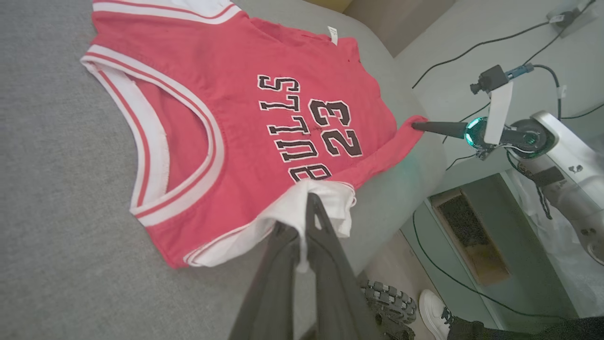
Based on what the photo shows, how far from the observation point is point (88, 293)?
139 millimetres

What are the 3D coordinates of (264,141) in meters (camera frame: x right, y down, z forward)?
(-0.041, -0.042, 0.249)

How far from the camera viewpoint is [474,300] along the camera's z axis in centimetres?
85.1

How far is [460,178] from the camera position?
74.6 centimetres

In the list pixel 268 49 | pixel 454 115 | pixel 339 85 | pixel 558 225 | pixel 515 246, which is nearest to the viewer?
pixel 268 49

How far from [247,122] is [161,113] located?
80 millimetres

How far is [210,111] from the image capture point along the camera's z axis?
0.718ft

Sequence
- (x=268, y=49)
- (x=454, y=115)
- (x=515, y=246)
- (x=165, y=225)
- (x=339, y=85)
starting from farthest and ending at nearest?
(x=454, y=115)
(x=515, y=246)
(x=339, y=85)
(x=268, y=49)
(x=165, y=225)

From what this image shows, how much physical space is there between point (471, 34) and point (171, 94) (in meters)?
0.981

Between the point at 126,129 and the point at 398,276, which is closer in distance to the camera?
the point at 126,129

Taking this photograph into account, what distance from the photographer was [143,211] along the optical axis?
16.7cm

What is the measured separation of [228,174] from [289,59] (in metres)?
0.197

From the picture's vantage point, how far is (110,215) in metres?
0.158

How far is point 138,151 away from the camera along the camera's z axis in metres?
0.178

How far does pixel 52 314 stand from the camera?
0.126 metres

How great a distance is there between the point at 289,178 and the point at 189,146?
103 mm

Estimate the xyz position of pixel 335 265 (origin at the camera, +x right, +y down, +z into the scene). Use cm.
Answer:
(1.0, 2.5, 6.8)

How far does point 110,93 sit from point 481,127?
0.434 m

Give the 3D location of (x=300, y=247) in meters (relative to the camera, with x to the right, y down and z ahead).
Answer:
(-0.001, 0.023, 0.079)

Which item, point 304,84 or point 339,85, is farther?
point 339,85

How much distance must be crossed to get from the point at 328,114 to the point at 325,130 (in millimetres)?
28

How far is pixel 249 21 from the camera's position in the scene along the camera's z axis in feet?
0.941
